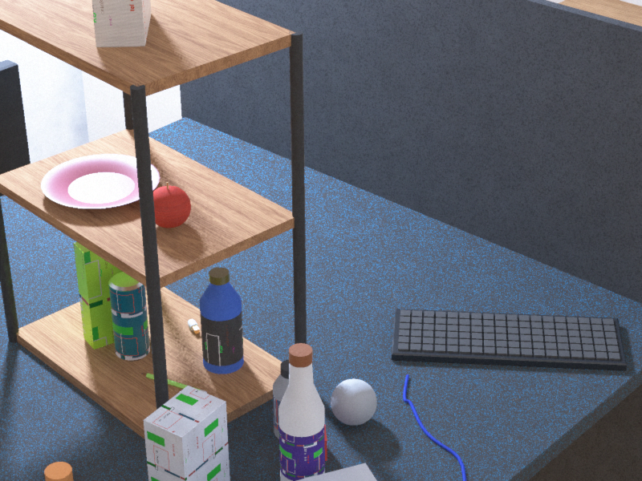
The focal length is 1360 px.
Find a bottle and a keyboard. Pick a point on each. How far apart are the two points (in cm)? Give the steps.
Bottle: at (221, 325), depth ~ 200.5 cm
Keyboard: at (508, 339), depth ~ 212.8 cm
Difference across the image ~ 44.0 cm
Depth difference = 212.8 - 200.5 = 12.3 cm
Straight-line distance = sqrt(difference across the image**2 + depth difference**2) = sqrt(44.0**2 + 12.3**2) = 45.7 cm
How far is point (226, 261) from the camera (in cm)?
236.6
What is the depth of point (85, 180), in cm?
199.8
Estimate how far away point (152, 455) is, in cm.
175.3
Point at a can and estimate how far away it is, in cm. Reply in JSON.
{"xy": [129, 317], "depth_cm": 203.5}
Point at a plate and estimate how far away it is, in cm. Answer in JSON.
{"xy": [95, 181], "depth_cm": 199.6}
